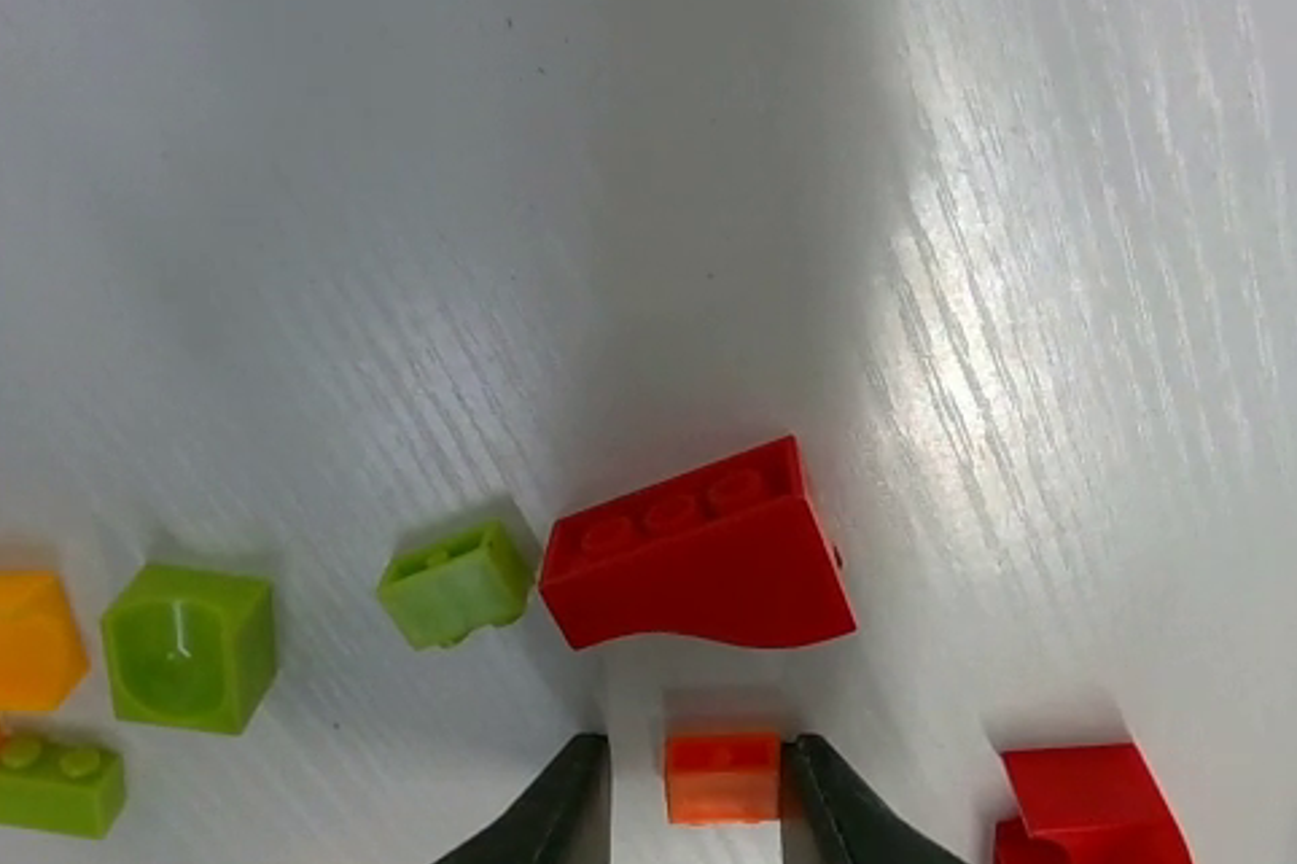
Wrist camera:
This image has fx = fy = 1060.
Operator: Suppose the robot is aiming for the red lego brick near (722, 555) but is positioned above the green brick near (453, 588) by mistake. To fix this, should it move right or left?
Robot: right
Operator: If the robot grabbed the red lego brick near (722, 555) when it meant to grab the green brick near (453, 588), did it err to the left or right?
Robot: right
